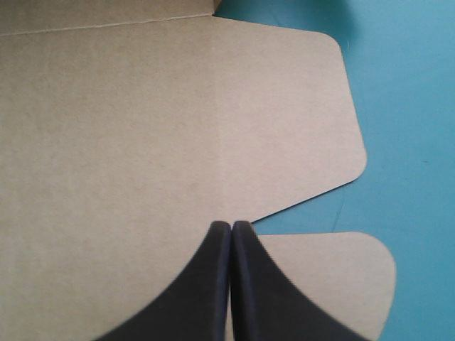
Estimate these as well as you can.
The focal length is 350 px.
Question: Relative to the gripper's current aim, how far over and up or down is the lid near 142,127?
[1] left by 6.0 cm and up by 0.4 cm
[2] right by 6.0 cm and up by 0.4 cm
Answer: 1

Question: Tell me whether the jaws would still fall short of the lid near 142,127 once pushed 5 cm along their axis.
[1] Yes
[2] No
Answer: 1

